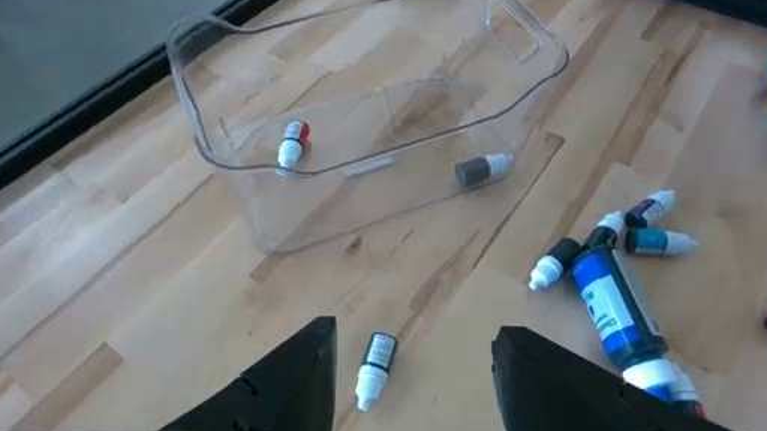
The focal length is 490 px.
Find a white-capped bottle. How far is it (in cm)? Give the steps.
Position in the image: (375, 367)
Endpoints: (361, 411), (386, 332)
Size in pixels = √((386 − 361)² + (411 − 332)²) = 83 px
Physical size ≈ 5.1 cm
Depth = focal length × physical size ÷ size in pixels = 490 × 5.1 ÷ 83 = 30.1 cm
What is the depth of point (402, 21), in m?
0.527
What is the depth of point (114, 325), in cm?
33.7
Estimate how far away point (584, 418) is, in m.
0.071
